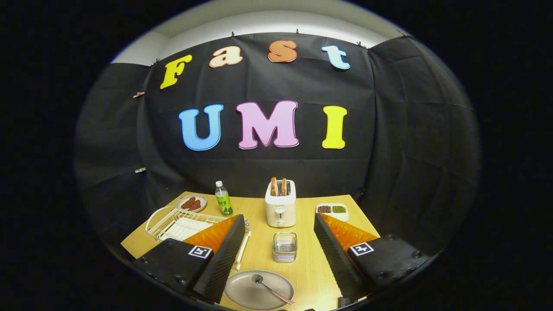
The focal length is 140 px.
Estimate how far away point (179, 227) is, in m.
0.447
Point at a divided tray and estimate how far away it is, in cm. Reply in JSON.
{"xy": [332, 209], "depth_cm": 62.2}
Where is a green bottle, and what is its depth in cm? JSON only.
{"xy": [223, 198], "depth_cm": 57.0}
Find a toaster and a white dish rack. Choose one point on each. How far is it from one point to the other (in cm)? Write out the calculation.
Toaster: pixel (281, 203), depth ≈ 49.7 cm
White dish rack: pixel (179, 224), depth ≈ 46.4 cm
Gap across the image ≈ 49.7 cm
Depth gap = 49.7 − 46.4 = 3.3 cm
Straight-line distance = √(gap across the image² + depth gap²) = √(49.7² + 3.3²) = 49.8 cm
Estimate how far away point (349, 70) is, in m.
0.687
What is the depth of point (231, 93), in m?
0.698
